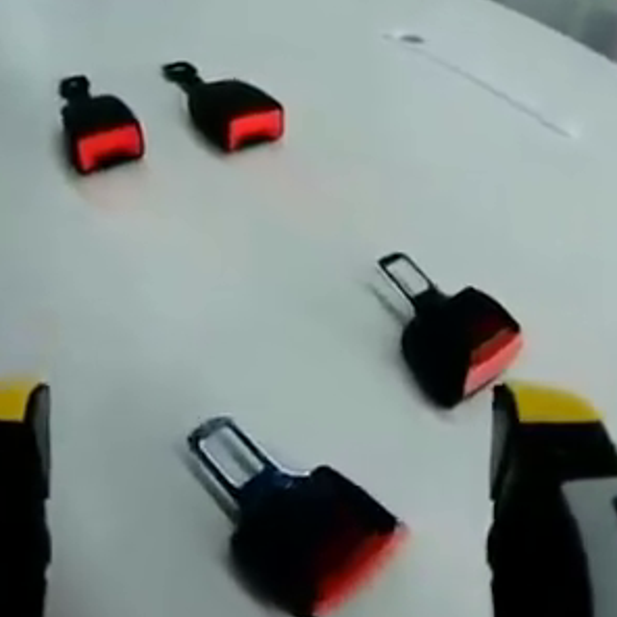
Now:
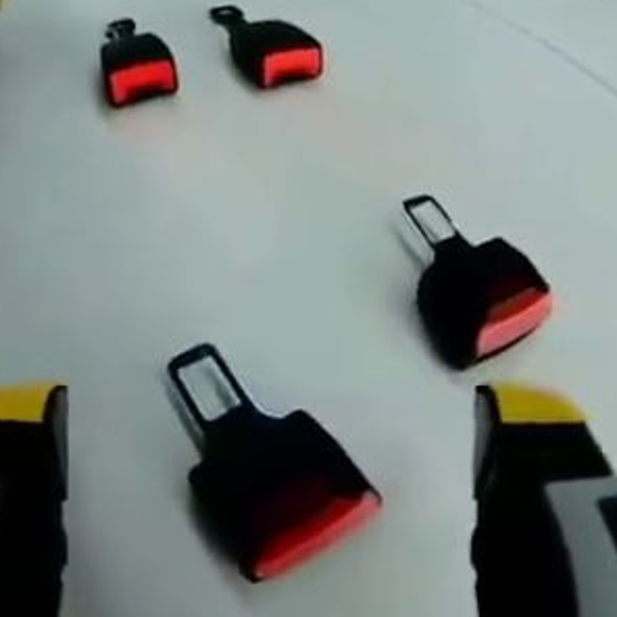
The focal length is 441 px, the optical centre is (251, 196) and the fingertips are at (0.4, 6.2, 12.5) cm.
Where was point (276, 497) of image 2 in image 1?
[319, 546]
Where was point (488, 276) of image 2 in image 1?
[466, 322]
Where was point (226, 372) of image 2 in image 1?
[244, 440]
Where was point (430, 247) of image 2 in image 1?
[409, 301]
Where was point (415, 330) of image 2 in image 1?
[404, 377]
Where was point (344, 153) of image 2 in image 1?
[313, 214]
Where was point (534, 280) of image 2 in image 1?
[506, 321]
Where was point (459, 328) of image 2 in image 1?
[446, 371]
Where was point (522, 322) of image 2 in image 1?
[501, 360]
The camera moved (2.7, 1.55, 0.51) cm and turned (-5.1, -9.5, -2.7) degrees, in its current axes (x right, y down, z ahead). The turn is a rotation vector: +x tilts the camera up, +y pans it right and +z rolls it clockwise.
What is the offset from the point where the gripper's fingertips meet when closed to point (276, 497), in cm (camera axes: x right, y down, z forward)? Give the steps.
Match in image 1: (319, 546)
Lens distortion: too large to triangulate
Depth ~ 10.5 cm
Right of the camera ~ 0.7 cm
Down from the camera ~ 8.6 cm
Offset = (right, down, depth) - fingertips = (0.7, 8.6, 10.5) - (0.4, 6.2, 12.5) = (0.3, 2.4, -2.0) cm
If I closed now, would that point be between the fingertips? no
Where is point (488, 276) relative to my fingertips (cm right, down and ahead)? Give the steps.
Match in image 1: (466, 322)
Lens distortion: large, but it mostly cancels out here
Without the rotation = (466, 322) rotated by (5.1, 9.5, 2.7) degrees = (553, 303)
Parallax in x = 553 - 488 = 65 px
Pixels from centre = 553 - 251 = 302 px
Depth = (focal length * move right - pixels from centre * move ahead) / parallax = (441 * 2.7 - 302 * 0.51) / 65 = (1190.7 - 154.02) / 65 = 1036.68 / 65 = 15.9 cm
Right of the camera ~ 9.6 cm
Down from the camera ~ 3.3 cm
Offset = (right, down, depth) - fingertips = (9.6, 3.3, 15.9) - (0.4, 6.2, 12.5) = (9.2, -2.9, 3.4) cm
If I closed now, would that point be between the fingertips? no
